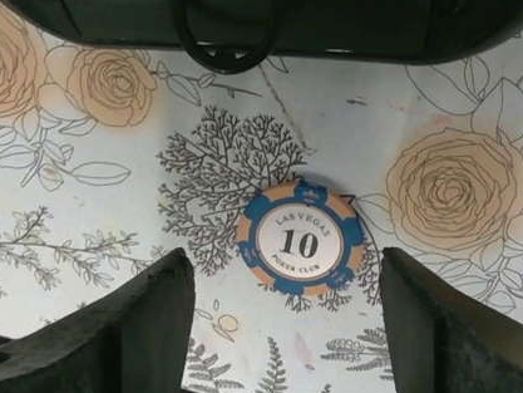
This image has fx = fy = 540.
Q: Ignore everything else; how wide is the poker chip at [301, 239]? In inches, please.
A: 1.6 in
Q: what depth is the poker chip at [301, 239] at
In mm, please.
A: 172 mm
